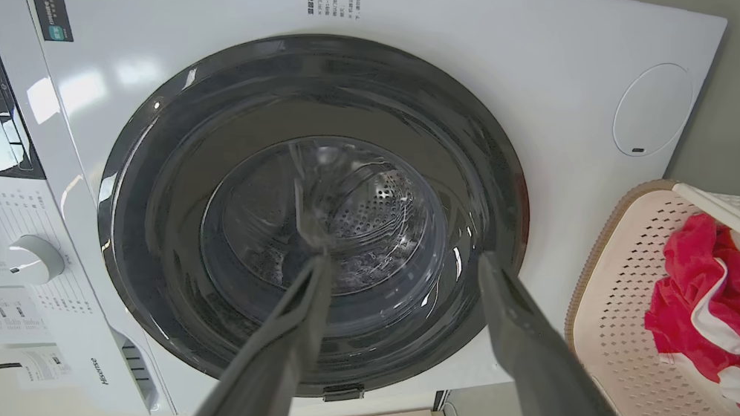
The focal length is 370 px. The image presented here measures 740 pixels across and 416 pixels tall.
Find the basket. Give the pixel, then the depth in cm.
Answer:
(617, 307), 45.5 cm

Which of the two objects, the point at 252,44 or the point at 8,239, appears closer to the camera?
the point at 252,44

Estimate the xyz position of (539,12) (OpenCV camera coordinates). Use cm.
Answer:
(16.2, -18.8, 33.1)

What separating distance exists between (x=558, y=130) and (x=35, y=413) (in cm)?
91.2

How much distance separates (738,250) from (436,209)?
309mm

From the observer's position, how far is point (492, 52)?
346mm

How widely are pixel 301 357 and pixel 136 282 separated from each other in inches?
16.27

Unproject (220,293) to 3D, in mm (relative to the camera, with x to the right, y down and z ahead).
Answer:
(-187, 108, 475)

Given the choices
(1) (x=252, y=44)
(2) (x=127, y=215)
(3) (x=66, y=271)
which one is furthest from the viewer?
(3) (x=66, y=271)

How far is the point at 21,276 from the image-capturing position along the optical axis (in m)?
0.433

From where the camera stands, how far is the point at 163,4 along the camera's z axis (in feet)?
1.021

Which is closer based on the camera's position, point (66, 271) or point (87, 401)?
point (66, 271)

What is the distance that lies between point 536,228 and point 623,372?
0.217 metres

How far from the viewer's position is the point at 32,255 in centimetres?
42.0

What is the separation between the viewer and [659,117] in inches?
15.51

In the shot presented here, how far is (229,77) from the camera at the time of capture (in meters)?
0.323

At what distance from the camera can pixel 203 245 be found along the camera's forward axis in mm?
440

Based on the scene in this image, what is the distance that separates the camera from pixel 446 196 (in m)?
0.418
